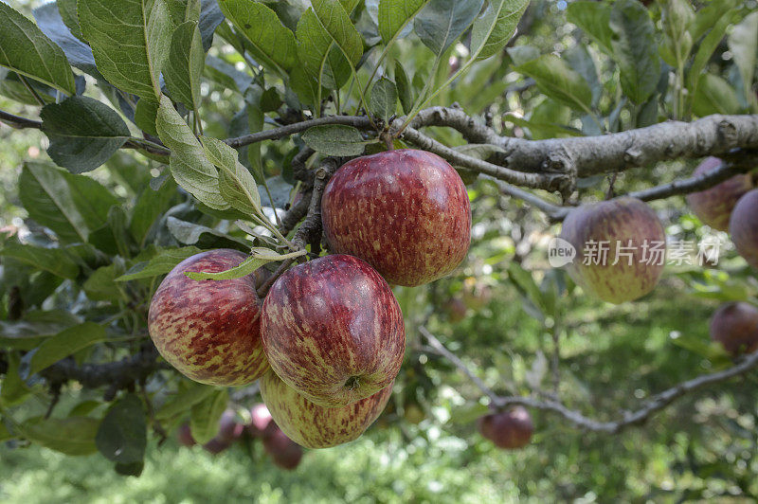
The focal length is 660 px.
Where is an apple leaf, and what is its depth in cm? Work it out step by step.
Position in the image: (245, 264)
Edge pixels: (191, 279), (304, 249)
Span in pixels = sqrt((304 - 191)**2 + (279 - 249)**2) = 117 px
Actual span ~ 5.5 cm
Distance = focal length * actual span / span in pixels = 660 * 5.5 / 117 = 31.0 cm
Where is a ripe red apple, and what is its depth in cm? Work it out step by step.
Position in the image: (333, 331)
Edge pixels: (302, 264), (363, 397)
Span in pixels = sqrt((363 - 302)**2 + (397 - 264)**2) = 146 px
Actual span ~ 7.4 cm
Distance = focal length * actual span / span in pixels = 660 * 7.4 / 146 = 33.5 cm
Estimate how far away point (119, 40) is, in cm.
33.6
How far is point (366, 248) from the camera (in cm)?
37.6
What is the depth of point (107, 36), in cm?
33.3
